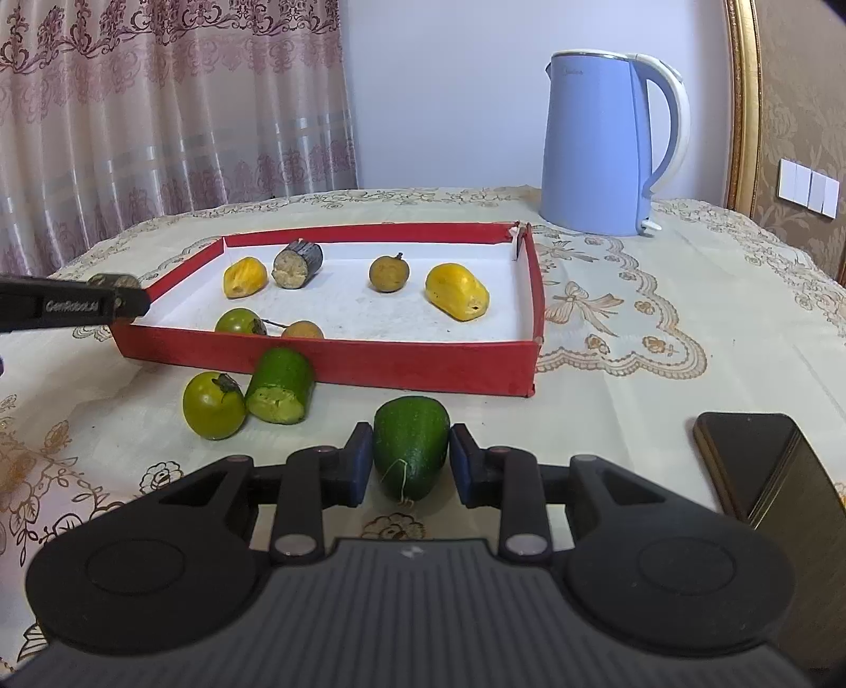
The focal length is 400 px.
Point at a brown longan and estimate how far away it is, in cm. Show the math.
Location: (388, 272)
Endpoints: (368, 277), (410, 270)
Size in the image = sqrt((410 - 368)**2 + (277 - 270)**2) = 43 px
Physical size ~ 3.3 cm
Depth = focal length * physical size / size in the image = 400 * 3.3 / 43 = 30.7 cm
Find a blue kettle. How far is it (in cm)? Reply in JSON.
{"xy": [603, 142], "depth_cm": 38.3}
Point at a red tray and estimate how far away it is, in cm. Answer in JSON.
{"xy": [423, 364], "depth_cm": 20.1}
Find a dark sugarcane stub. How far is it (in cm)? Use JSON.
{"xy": [296, 264], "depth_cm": 32.3}
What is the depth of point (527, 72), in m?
0.924
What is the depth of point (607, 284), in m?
0.311
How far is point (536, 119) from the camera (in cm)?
99.7
